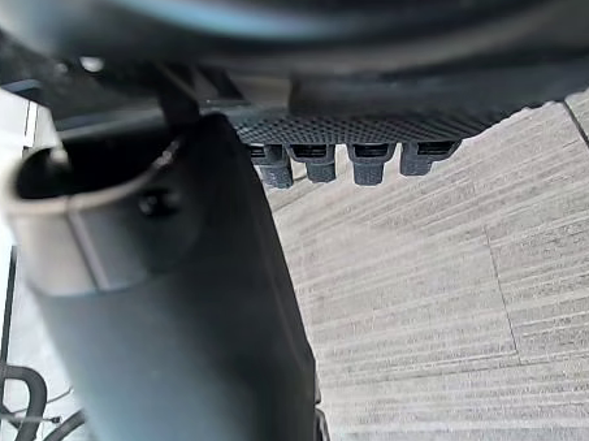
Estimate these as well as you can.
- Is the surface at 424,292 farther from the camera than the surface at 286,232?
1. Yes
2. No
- 2.
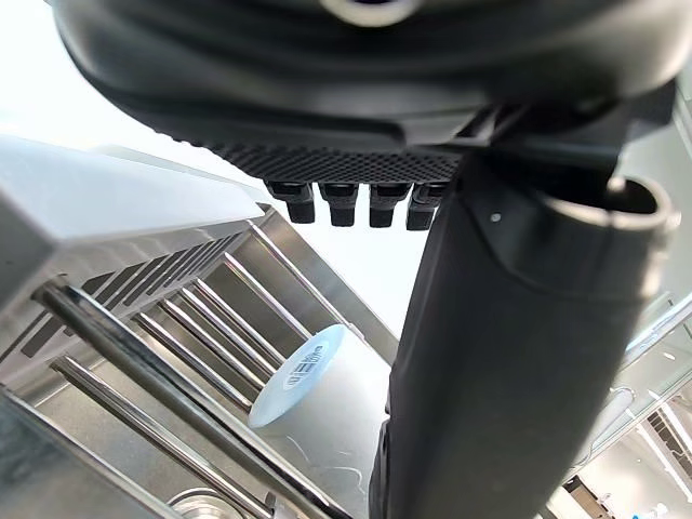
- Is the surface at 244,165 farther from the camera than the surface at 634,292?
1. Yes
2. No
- 1.
